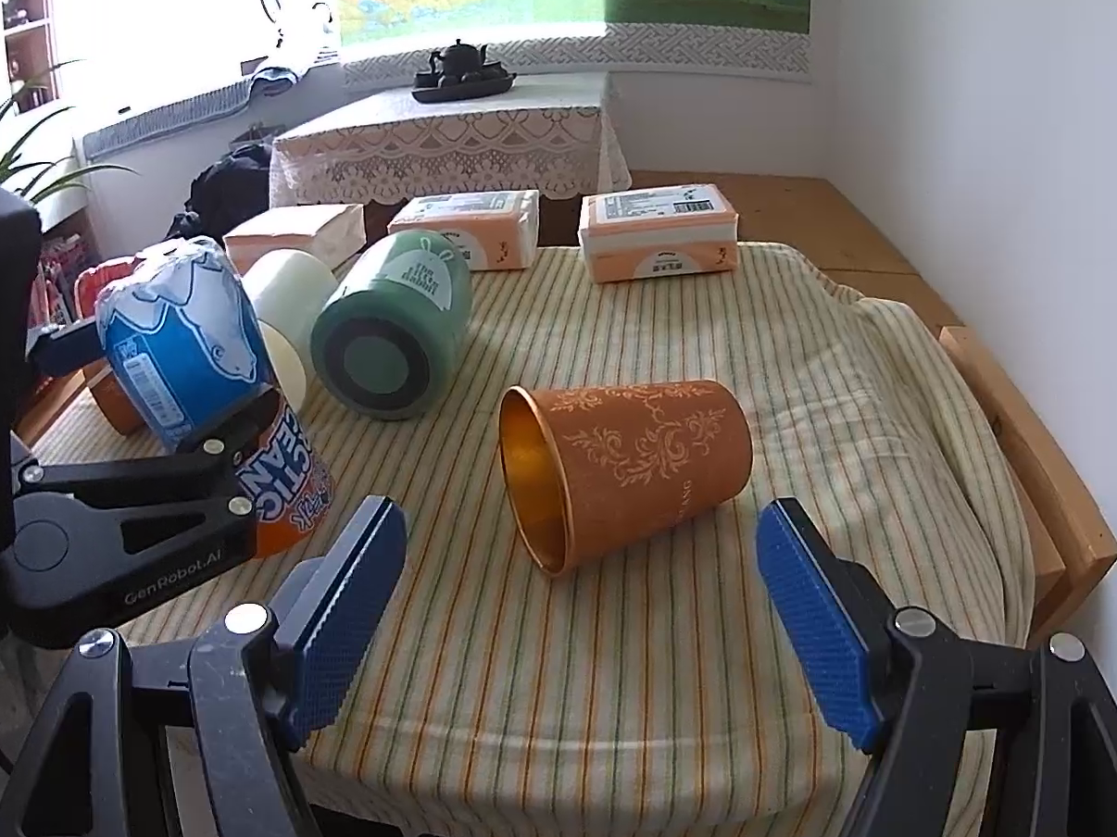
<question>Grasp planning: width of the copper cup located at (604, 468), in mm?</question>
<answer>59 millimeters</answer>
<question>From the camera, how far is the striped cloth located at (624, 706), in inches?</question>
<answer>6.7 inches</answer>
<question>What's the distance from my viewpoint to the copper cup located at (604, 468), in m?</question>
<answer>0.191 meters</answer>
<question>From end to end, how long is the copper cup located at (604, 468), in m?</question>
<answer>0.105 meters</answer>
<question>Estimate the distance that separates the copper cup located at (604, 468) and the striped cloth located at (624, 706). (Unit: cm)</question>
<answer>8.7 centimeters</answer>
